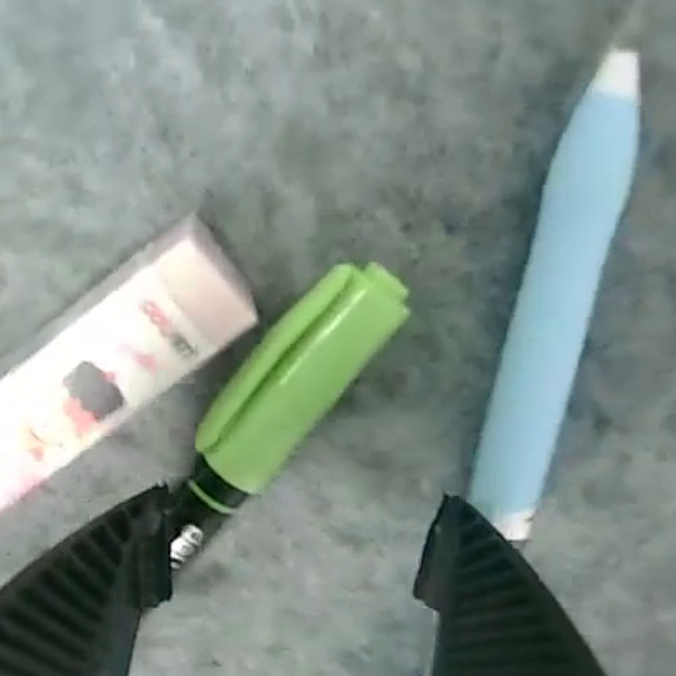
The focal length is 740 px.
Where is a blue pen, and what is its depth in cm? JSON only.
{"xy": [552, 299], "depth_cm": 11.4}
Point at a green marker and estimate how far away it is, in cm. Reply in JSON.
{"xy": [296, 379], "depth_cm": 11.6}
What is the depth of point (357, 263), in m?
0.119
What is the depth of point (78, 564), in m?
0.108
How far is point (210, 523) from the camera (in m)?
0.129
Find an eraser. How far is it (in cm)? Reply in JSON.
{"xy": [81, 397], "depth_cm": 11.7}
